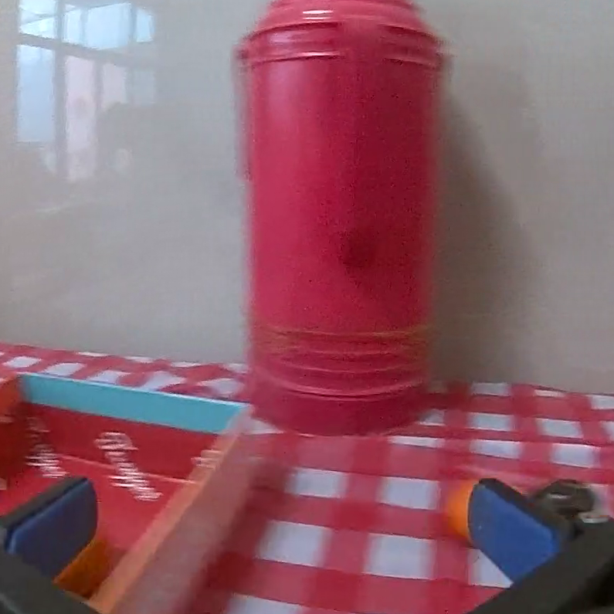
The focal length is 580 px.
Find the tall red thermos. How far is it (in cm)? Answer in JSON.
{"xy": [339, 195], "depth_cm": 35.9}
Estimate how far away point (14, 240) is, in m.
0.633
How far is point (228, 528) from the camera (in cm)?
30.1
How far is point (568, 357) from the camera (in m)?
0.504
